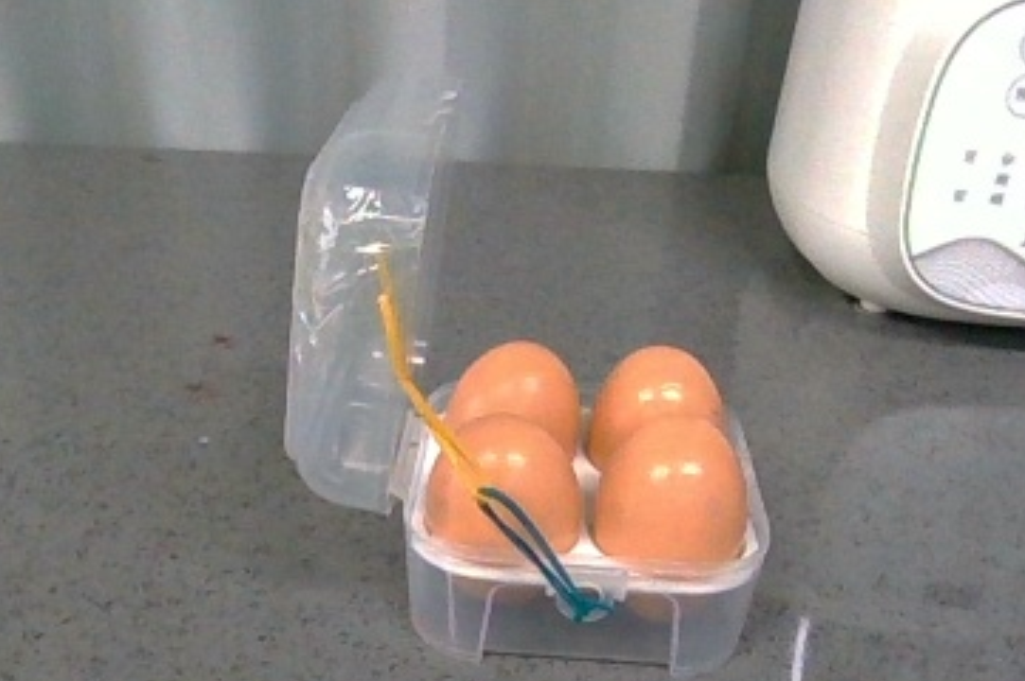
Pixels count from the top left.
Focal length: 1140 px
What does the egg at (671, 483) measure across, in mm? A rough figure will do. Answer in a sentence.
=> The physical width of the egg at (671, 483) comes out to 38 millimetres.
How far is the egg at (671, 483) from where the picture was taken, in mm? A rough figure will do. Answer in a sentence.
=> The estimated depth of the egg at (671, 483) from the camera is 293 millimetres.
